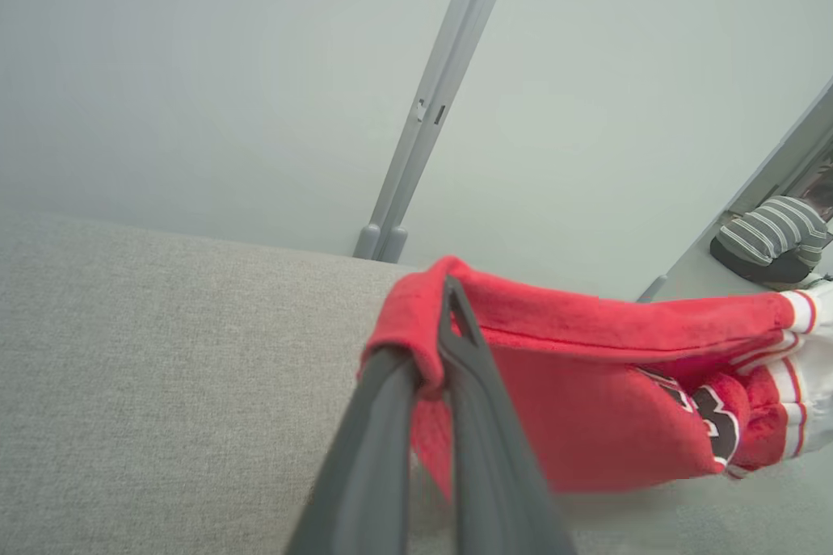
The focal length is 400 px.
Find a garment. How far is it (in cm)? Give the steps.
Position in the image: (782, 227)
Edges: (770, 262), (774, 197)
Apparent size = √((774 − 770)² + (262 − 197)²) = 65 px
Real size ≈ 36.9 cm
Distance = focal length × real size ÷ apparent size = 400 × 36.9 ÷ 65 = 227.1 cm
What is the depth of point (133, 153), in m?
0.55
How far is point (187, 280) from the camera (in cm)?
31.9
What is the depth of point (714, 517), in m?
0.33
